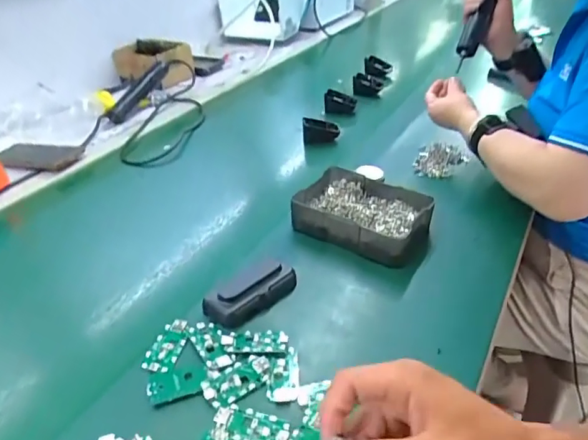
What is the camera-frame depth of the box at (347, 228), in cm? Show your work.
Edges: (293, 195), (426, 239)
Actual span parallel to the image plane ≈ 18.5 cm
Apparent span = √((426 - 293)² + (239 - 195)²) = 140 px
Focal length ≈ 490 px
Depth = focal length × actual span / apparent span = 490 × 18.5 / 140 = 64.8 cm
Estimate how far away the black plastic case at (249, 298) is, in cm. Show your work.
Edges: (209, 319), (293, 268)
Actual span parallel to the image plane ≈ 10.6 cm
Apparent span = √((293 - 209)² + (319 - 268)²) = 98 px
Depth = focal length × actual span / apparent span = 490 × 10.6 / 98 = 53.0 cm
